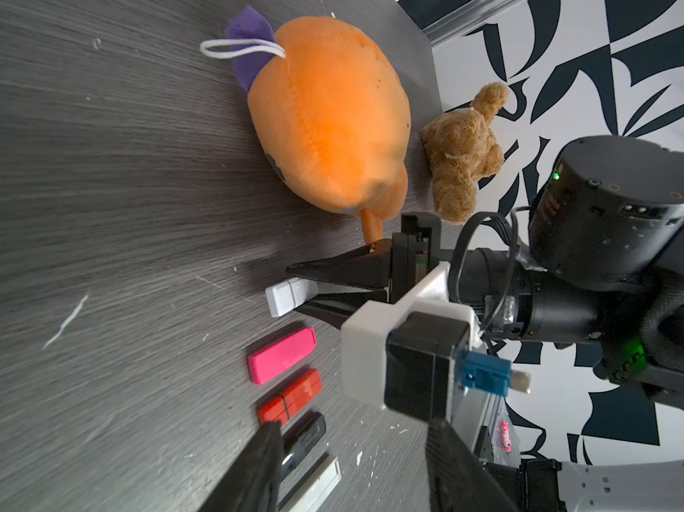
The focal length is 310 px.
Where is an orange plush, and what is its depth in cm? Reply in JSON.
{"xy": [330, 119], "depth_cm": 17.1}
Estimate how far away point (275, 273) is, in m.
0.225
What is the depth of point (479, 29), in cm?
65.6
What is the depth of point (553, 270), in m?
0.169
